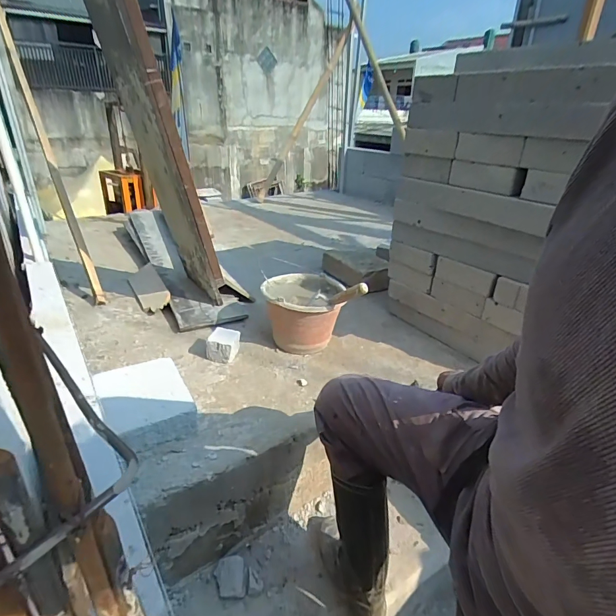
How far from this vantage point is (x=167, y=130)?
113.2 cm

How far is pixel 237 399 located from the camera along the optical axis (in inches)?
42.53

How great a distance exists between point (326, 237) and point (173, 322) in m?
1.347

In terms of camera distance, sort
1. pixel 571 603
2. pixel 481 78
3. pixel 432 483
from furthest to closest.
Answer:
pixel 481 78 → pixel 432 483 → pixel 571 603

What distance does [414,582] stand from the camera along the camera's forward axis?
93.1 cm

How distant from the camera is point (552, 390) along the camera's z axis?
0.261 metres

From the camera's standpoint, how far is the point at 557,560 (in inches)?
10.21

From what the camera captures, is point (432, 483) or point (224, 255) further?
point (224, 255)

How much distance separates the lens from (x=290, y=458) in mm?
979

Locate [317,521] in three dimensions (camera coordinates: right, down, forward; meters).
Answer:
(0.025, 0.567, 1.047)

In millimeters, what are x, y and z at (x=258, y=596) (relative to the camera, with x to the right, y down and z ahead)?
(-110, 648, 884)

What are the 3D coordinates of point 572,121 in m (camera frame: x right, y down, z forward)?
(0.632, -0.447, 0.943)

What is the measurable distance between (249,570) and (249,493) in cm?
17.2

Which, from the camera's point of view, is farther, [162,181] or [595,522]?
[162,181]

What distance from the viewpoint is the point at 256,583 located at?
897 millimetres

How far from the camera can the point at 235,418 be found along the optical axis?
3.345ft

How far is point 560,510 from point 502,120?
108.2 centimetres

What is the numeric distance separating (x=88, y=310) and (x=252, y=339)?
0.661 m

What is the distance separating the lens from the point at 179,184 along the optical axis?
1.234 meters

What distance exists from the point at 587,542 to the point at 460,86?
1230 mm

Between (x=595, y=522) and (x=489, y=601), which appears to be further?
(x=489, y=601)

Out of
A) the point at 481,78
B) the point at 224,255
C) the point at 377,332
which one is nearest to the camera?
the point at 481,78

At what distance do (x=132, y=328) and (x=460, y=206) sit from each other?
1175 mm
